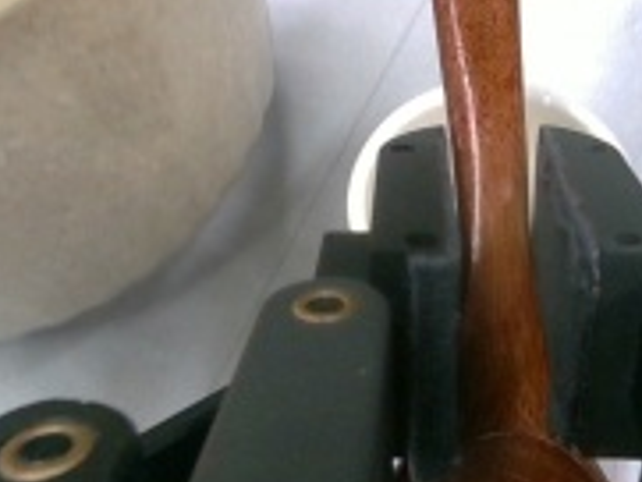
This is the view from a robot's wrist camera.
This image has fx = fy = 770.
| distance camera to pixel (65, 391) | 9 inches |
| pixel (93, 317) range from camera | 10 inches |
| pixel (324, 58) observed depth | 11 inches |
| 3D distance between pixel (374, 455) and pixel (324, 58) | 9 inches |
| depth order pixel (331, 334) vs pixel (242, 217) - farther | pixel (242, 217) |
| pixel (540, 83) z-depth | 10 inches |
